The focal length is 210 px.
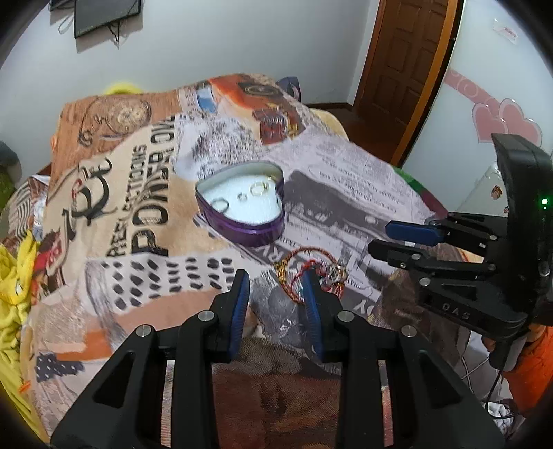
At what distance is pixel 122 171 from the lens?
24.0cm

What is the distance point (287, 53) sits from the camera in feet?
4.01

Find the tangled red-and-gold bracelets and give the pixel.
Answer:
(309, 263)

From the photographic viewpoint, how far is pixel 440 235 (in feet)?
0.47

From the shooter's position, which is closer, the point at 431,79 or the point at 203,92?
the point at 203,92

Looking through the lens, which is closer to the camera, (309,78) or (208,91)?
(208,91)

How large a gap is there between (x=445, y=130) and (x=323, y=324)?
1.23 meters

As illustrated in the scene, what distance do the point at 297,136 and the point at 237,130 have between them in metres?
0.11

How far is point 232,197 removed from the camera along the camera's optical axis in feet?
0.74

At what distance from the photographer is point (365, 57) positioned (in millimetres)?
1450

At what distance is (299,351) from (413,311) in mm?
117

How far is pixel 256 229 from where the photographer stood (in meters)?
0.19

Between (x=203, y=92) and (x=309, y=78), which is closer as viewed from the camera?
(x=203, y=92)

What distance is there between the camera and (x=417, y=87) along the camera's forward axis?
1.18 meters

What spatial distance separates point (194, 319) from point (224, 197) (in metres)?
0.17

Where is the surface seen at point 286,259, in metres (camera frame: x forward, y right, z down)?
(0.201, 0.009, 0.036)

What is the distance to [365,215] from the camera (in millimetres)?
241

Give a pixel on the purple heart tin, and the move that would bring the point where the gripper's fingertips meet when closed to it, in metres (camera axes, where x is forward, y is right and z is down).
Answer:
(242, 204), offset (0.092, -0.036, -0.054)

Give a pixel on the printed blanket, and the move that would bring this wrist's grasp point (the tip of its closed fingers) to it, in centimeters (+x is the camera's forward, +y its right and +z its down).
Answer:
[145, 214], offset (5.6, -13.3, -4.3)

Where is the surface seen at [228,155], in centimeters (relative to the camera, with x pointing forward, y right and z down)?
(29.8, -7.1, -9.9)
